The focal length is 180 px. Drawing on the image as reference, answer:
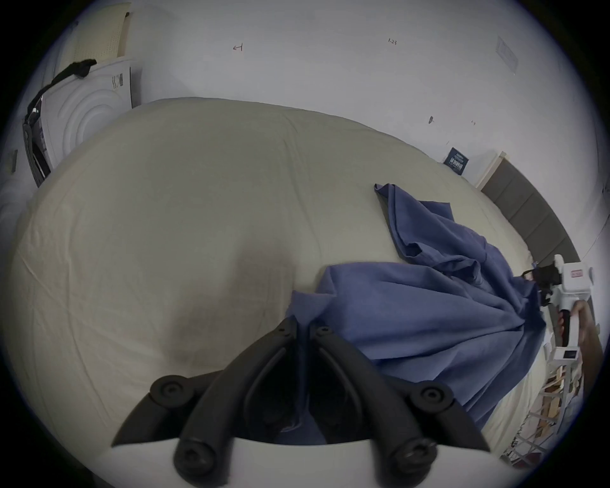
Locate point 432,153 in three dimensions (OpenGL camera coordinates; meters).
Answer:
(0.671, 0.481, -0.717)

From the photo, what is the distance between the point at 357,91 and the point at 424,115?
339 millimetres

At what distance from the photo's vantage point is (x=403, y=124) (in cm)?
63.3

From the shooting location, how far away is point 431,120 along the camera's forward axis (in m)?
0.585

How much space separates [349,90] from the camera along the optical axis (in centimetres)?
55.3

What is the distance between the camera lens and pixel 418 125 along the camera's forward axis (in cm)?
62.3

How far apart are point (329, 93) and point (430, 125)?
0.505m

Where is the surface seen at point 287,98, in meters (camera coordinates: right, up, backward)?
(-0.077, 0.623, -0.600)

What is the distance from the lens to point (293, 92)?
0.579 meters

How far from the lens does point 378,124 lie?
25.86 inches

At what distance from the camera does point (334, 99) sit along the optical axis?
595mm

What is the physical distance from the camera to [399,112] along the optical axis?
1.947 feet

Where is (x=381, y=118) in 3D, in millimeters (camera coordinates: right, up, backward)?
(341, 570, -631)

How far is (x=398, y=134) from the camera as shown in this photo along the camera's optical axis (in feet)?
2.222
